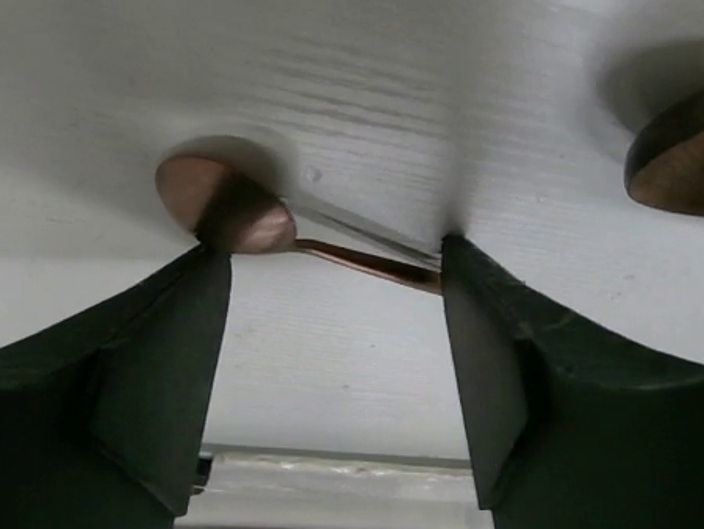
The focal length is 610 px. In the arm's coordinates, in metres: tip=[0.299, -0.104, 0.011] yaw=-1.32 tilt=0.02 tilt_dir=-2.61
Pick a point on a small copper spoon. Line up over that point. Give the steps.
Small copper spoon: pixel (230, 212)
Where the gripper would land: (330, 247)
Gap right in the image ≈ -0.020 m
Gap up in the image ≈ 0.021 m
Image right, in the arm's axes = (cos(yaw), sin(yaw)) = (cos(-1.32), sin(-1.32)) = (0.248, -0.969)
Image up, in the arm's axes = (-sin(yaw), cos(yaw)) = (0.969, 0.248)
Move = gap right × image right + gap up × image up = -0.020 × (0.248, -0.969) + 0.021 × (0.969, 0.248) = (0.015, 0.025) m
New position = tip + move = (0.299, -0.104) + (0.015, 0.025) = (0.314, -0.079) m
Distance to move = √(0.015² + 0.025²) = 0.029 m
Lined up before the move (within 0.02 m)? 0.029 ≥ 0.02, so no
